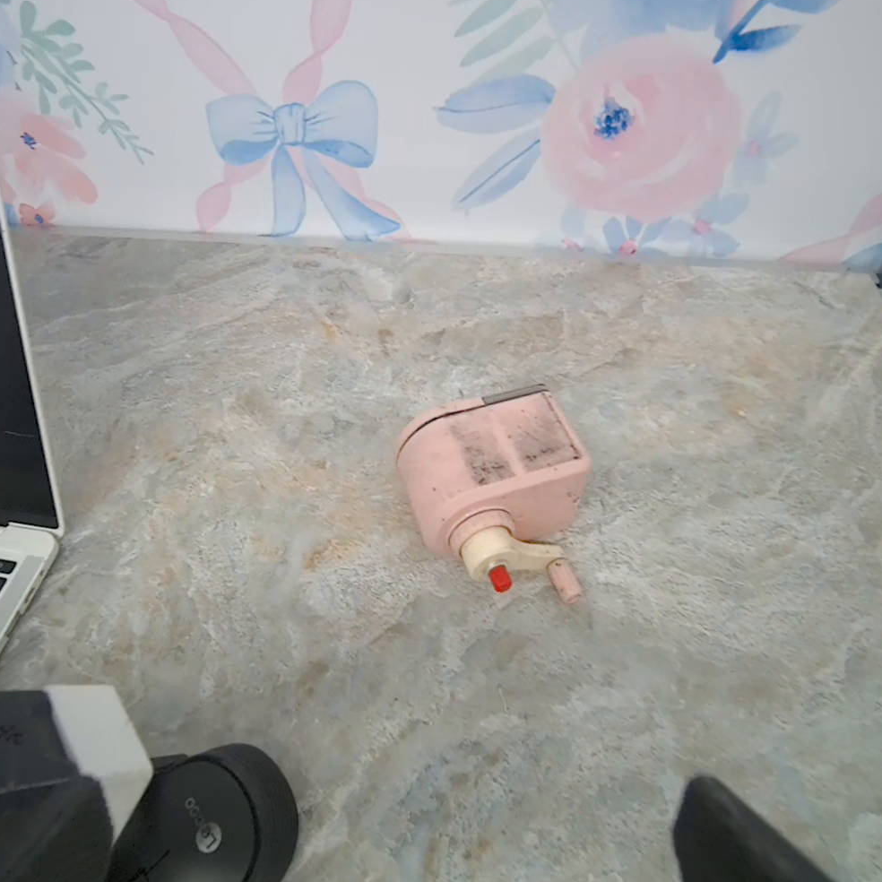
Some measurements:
in-plane offset from the gripper's centerline to the black oval mouse located at 219,821	68 mm left, 123 mm down
TCP to the pink pencil sharpener located at 492,478 along tool axis	200 mm
forward gap from the jaw tips along the tool axis to the black oval mouse located at 219,821	83 mm
TCP lateral offset to the pink pencil sharpener located at 492,478	44 mm right
